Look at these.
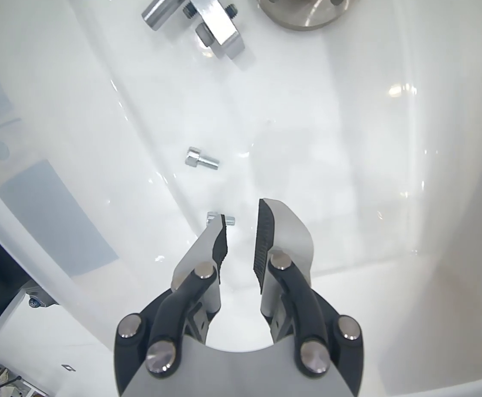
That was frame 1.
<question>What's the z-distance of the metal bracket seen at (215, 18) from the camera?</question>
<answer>9.3 cm</answer>
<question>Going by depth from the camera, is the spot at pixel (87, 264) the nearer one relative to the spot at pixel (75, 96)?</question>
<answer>nope</answer>
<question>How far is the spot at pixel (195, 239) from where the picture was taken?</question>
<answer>18.6 cm</answer>
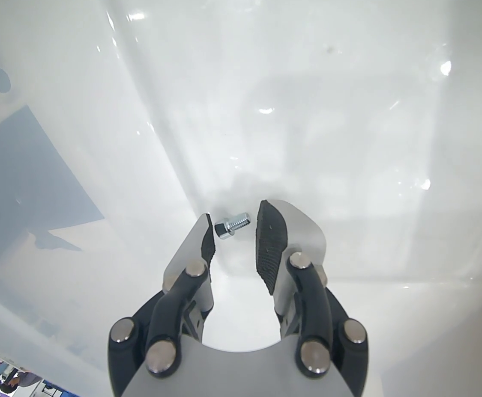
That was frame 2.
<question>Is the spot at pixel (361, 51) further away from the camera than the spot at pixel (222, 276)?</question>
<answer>nope</answer>
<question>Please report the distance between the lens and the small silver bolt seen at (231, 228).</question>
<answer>14.2 cm</answer>
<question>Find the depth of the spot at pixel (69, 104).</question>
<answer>12.0 cm</answer>
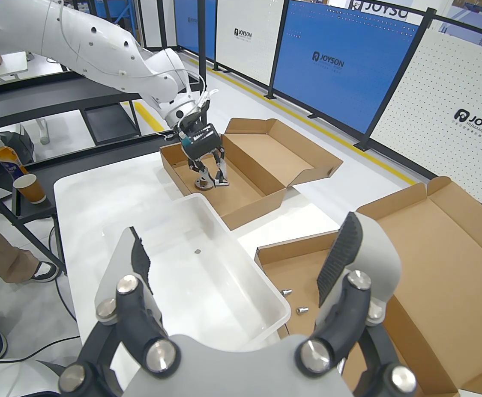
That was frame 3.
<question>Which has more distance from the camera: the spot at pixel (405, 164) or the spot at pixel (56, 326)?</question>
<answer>the spot at pixel (405, 164)</answer>
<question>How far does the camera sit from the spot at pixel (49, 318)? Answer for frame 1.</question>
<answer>106.1 cm</answer>
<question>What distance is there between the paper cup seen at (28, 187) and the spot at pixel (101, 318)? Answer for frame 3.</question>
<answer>94.0 cm</answer>
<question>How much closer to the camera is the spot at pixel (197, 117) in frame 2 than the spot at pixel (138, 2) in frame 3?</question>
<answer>314.0 cm</answer>
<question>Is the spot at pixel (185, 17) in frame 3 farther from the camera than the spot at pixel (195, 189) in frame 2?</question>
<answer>yep</answer>
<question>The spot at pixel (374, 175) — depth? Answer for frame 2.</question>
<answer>10.8 cm</answer>
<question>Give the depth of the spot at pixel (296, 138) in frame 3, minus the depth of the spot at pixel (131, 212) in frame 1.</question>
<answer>54.0 cm</answer>
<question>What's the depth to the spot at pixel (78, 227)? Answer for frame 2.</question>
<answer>18.9 cm</answer>
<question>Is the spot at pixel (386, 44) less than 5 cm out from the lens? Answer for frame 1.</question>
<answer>nope</answer>
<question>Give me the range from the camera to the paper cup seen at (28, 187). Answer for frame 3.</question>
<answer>69.8 cm</answer>
